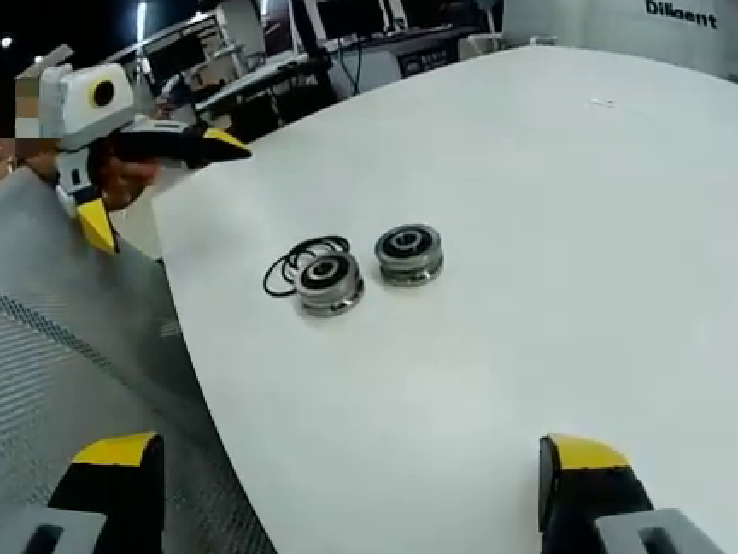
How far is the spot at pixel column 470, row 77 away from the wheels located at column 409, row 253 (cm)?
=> 60.7 centimeters
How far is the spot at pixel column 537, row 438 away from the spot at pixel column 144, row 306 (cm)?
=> 30.3 centimeters
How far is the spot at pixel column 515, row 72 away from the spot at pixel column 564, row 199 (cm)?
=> 53.6 centimeters
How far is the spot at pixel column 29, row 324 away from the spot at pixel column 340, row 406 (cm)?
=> 18.4 centimeters
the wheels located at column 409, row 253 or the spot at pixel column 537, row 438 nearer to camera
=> the spot at pixel column 537, row 438
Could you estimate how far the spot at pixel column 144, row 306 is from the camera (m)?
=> 0.270 meters
